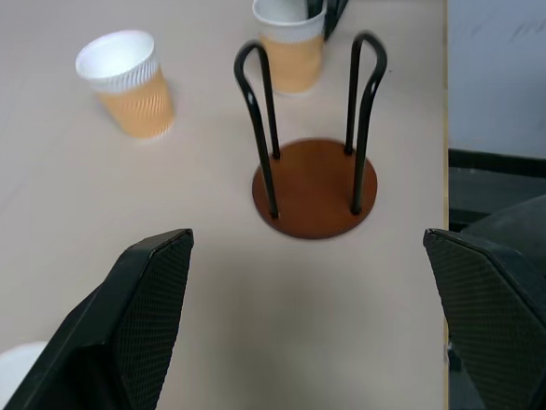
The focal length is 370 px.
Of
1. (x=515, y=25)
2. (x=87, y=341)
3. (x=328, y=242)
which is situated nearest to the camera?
(x=87, y=341)

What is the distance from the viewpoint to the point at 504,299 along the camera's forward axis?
69 millimetres

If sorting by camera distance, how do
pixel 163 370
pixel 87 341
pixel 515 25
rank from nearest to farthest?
1. pixel 87 341
2. pixel 163 370
3. pixel 515 25

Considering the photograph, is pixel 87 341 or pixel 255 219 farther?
pixel 255 219

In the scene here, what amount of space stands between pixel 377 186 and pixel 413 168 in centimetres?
3.8

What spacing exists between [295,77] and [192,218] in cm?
17.9

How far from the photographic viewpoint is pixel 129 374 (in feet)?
0.206

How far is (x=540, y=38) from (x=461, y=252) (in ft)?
3.268

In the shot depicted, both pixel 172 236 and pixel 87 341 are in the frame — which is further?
pixel 172 236

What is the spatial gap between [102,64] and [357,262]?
0.288 meters

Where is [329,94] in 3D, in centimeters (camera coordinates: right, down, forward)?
(5.8, -11.4, 38.4)

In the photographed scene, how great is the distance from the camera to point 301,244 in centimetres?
28.6

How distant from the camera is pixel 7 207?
0.346 metres

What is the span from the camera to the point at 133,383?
6.5cm

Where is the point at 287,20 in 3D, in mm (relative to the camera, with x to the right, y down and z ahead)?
(14, -190, 380)

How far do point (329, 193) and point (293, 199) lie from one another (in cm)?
2.9

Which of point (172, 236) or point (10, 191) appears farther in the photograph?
point (10, 191)

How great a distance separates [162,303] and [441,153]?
308 mm

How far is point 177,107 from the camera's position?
1.307 feet

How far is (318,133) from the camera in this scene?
353 millimetres

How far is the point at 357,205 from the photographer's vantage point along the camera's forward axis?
0.920ft

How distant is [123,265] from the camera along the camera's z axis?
7.3 cm

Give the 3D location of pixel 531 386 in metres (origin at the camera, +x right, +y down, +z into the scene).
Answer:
(0.045, 0.031, 0.063)
